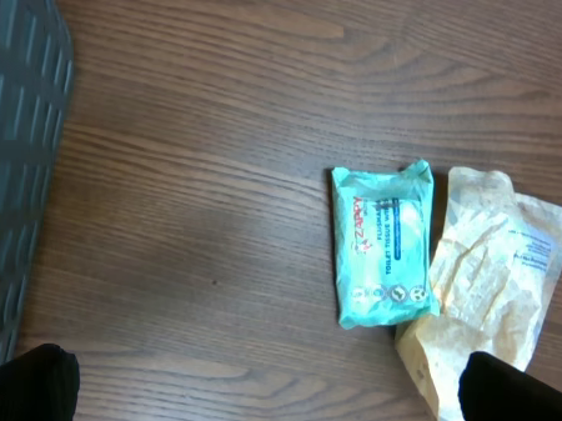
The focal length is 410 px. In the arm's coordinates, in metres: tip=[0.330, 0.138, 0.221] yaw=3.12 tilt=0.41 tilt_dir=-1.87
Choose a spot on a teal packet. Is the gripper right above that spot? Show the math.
Teal packet: at (381, 200)
Going straight down, the gripper lands at: (230, 249)
Error right in the image ≈ 0.112 m
Error up in the image ≈ 0.040 m
Image right, in the arm's axes = (cos(yaw), sin(yaw)) = (cos(3.12), sin(3.12)) = (-1.000, 0.022)
Image up, in the arm's axes = (-sin(yaw), cos(yaw)) = (-0.022, -1.000)
Move = error right · image right + error up · image up = 0.112 · (-1.000, 0.022) + 0.040 · (-0.022, -1.000) = (-0.113, -0.038) m
New position = tip + move = (0.330, 0.138) + (-0.113, -0.038) = (0.217, 0.100) m
Distance to move = √((-0.113)² + (-0.038)²) = 0.119 m
Lined up (within 0.02 m)? 0.119 ≥ 0.02, so no
